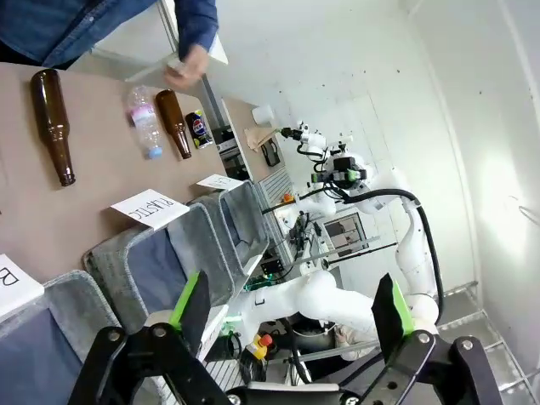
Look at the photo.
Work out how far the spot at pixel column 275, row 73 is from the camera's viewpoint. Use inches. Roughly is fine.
129
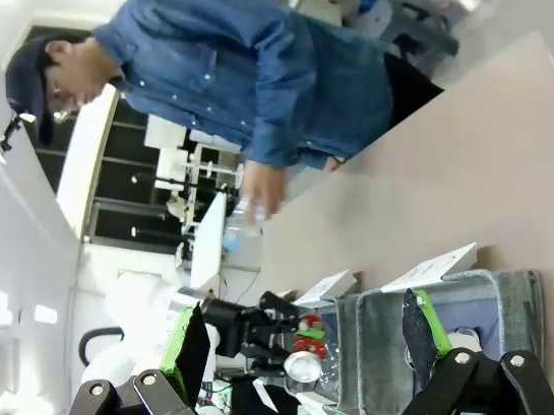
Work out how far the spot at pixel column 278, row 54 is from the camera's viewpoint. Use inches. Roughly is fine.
27
